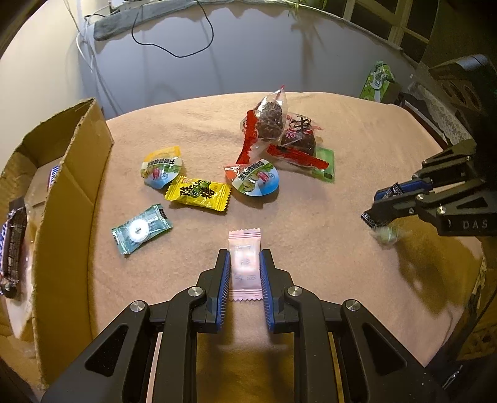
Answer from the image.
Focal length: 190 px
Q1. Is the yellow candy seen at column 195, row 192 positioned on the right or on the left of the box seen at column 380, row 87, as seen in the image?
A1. Left.

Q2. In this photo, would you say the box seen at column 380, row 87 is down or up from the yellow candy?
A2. Up.

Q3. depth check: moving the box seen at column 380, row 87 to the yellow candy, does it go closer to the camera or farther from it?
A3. Closer.

